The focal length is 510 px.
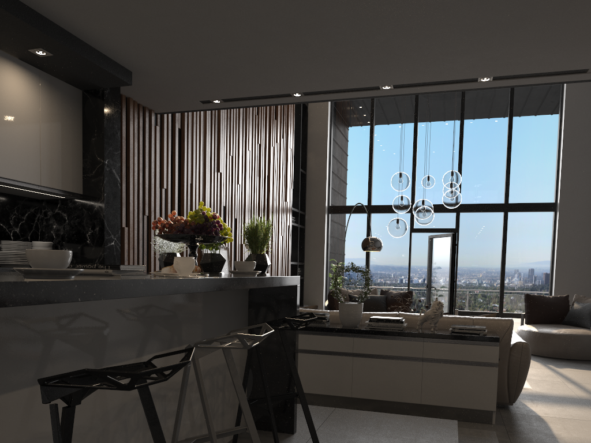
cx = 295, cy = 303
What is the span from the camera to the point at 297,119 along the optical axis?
32.3ft

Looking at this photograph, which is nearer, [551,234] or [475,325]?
[475,325]

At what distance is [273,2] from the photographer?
277 cm

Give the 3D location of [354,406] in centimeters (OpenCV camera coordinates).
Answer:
(51, 88, 433)

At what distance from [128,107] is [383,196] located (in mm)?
6650

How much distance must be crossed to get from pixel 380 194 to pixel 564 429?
706 centimetres

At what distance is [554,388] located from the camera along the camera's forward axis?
5333mm

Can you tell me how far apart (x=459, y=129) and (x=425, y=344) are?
7008 mm

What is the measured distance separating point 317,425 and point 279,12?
2.42m

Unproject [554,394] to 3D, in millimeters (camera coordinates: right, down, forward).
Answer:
(2600, 910, 5074)

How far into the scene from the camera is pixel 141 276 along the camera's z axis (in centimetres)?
152

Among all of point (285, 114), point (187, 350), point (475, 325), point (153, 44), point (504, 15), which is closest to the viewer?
point (187, 350)

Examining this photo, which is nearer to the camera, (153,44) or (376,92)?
(153,44)

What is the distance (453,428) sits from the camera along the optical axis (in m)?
3.09

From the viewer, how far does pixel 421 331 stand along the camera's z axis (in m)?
4.16

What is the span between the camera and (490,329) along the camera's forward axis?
14.2ft

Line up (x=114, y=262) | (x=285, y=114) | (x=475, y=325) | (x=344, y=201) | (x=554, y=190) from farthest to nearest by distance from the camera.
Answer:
1. (x=344, y=201)
2. (x=554, y=190)
3. (x=285, y=114)
4. (x=475, y=325)
5. (x=114, y=262)

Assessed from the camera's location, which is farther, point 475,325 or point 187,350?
point 475,325

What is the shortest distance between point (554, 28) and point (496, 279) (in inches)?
281

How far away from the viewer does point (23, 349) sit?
1.39 metres

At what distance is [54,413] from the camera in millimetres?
1108

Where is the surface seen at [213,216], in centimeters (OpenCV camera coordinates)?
(-40, -42, 245)

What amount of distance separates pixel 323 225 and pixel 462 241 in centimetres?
274
